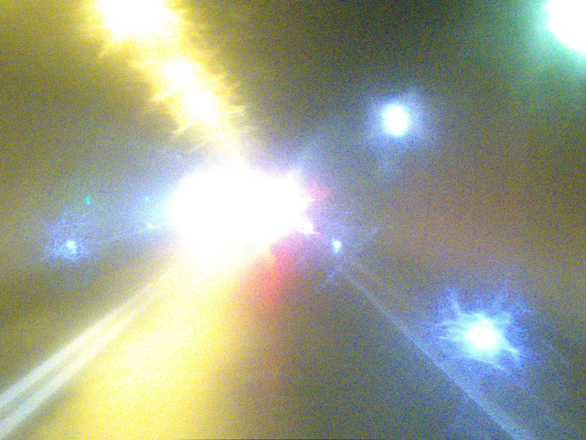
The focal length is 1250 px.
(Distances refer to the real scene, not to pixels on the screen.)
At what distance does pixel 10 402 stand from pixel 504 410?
3.55 metres

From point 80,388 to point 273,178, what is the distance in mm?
27541

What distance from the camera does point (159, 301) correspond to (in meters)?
18.1

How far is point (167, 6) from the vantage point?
74.9 ft

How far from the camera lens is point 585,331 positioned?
1256 cm

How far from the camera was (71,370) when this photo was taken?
10.7 m

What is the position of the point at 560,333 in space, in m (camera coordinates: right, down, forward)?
(2.73, 1.15, 12.86)

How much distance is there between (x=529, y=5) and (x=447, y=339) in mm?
4345

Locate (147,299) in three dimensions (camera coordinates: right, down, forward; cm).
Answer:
(-220, 118, 1885)

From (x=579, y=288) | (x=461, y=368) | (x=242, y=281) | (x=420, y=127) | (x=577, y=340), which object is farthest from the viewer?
(x=242, y=281)

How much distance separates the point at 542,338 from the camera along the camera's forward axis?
12504 millimetres

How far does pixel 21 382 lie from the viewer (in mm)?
9579

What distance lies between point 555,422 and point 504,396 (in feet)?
3.41

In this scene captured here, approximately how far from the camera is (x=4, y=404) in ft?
29.7

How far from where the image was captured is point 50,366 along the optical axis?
11165 mm

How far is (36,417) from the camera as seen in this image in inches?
338

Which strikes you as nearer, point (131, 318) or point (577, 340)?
point (577, 340)

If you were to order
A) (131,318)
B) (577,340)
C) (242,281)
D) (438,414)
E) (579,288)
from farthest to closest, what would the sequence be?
(242,281) > (131,318) > (579,288) > (577,340) > (438,414)

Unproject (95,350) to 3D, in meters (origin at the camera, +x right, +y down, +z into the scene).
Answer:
(-1.94, 1.27, 12.29)

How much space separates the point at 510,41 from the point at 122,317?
247 inches

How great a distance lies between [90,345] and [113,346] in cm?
42

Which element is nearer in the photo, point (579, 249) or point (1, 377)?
point (1, 377)
